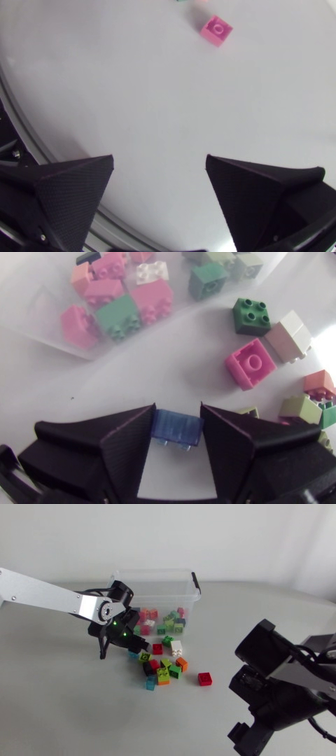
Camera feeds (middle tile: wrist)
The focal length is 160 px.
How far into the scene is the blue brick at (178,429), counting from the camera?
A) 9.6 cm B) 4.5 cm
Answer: A
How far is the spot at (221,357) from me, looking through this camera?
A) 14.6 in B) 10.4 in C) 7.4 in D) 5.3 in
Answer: D
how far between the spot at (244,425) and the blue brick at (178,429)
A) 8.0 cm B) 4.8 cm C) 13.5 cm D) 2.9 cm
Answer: B
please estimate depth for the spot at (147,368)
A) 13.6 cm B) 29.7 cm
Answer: A
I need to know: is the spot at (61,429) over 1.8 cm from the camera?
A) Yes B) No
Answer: A
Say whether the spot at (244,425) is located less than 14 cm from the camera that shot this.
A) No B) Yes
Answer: B
